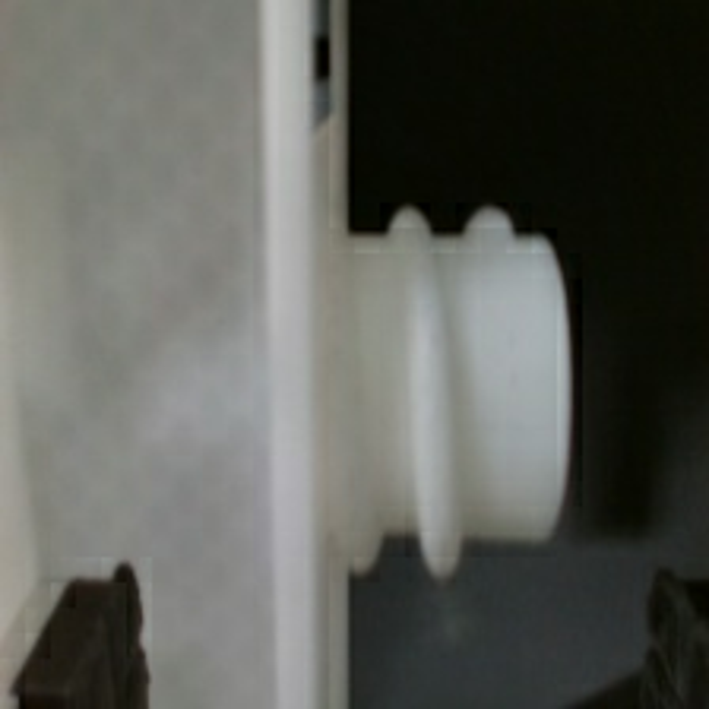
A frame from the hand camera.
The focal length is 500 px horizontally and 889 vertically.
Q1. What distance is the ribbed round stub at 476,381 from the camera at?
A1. 54 millimetres

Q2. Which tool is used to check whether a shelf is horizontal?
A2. A spirit level

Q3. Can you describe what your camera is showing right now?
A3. A pale, threaded round piece sticks out to the right from a flat, light-coloured upright panel. The area behind it is very dark, and dark gripper parts show in the two bottom corners. The picture is somewhat blurry.

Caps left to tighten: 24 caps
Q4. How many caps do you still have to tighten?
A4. 24 caps

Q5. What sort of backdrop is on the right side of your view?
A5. A dark, nearly black background

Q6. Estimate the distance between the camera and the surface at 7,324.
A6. 92 millimetres

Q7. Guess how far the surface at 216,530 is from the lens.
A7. 97 millimetres

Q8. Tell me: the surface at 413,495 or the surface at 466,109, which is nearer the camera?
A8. the surface at 413,495

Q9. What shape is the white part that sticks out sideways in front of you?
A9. It is a short cylinder with raised ridges winding around it like a screw thread.

